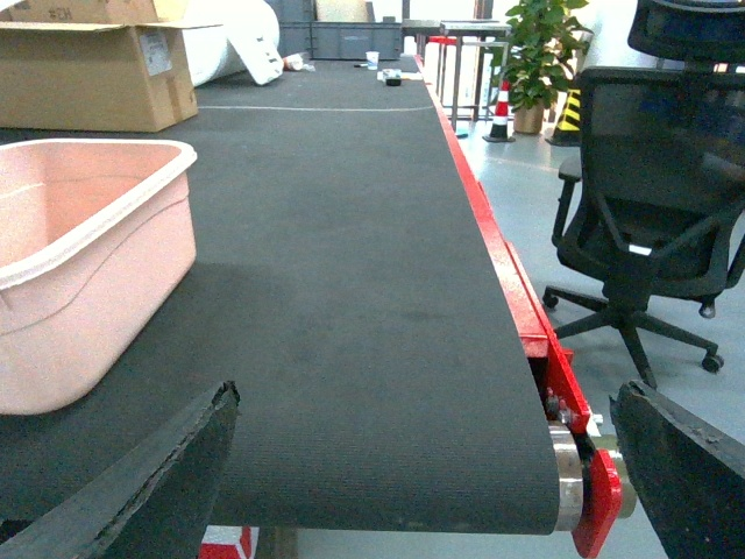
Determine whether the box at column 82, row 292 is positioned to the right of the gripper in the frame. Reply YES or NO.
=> NO
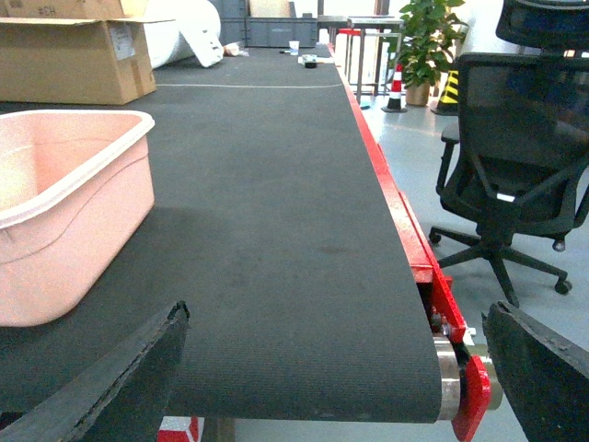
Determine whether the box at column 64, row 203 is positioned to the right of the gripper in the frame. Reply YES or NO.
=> NO
